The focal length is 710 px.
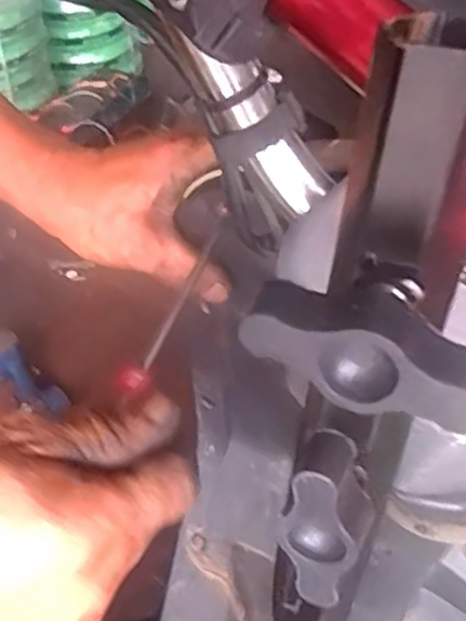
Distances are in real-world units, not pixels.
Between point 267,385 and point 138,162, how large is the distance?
10.24 inches

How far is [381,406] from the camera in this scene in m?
0.114

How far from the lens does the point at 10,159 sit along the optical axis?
1.184ft

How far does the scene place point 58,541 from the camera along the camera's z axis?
0.199m

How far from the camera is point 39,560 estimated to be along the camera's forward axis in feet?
0.661

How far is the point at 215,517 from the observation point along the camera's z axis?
2.082ft

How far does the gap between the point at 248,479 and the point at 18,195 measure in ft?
1.126

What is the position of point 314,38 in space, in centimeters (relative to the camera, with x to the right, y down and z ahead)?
(1.9, -6.9, 19.2)

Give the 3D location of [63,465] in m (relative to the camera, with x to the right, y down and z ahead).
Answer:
(-0.054, 0.049, 0.215)

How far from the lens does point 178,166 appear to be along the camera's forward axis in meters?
0.350

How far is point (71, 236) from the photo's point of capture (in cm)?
36.2

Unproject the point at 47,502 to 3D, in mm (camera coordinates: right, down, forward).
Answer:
(-56, 57, 202)

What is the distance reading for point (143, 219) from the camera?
349 millimetres

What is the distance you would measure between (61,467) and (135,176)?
18.2 centimetres

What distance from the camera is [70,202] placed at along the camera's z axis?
0.359m
